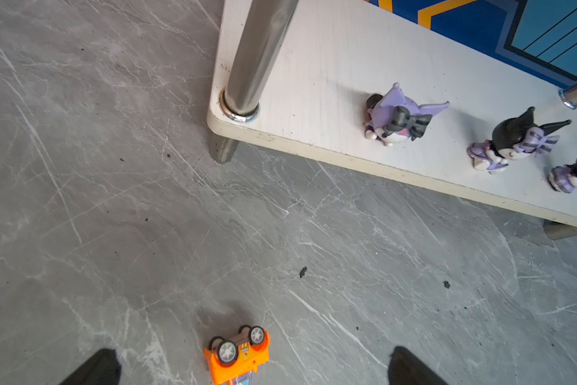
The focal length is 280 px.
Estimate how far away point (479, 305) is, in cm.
29.6
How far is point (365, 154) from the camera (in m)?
0.23
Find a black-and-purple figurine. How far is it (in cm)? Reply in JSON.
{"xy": [520, 139], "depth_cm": 22.9}
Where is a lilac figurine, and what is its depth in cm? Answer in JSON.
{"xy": [399, 121], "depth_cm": 19.7}
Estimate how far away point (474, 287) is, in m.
0.30
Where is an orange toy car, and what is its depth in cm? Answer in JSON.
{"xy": [236, 355], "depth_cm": 17.9}
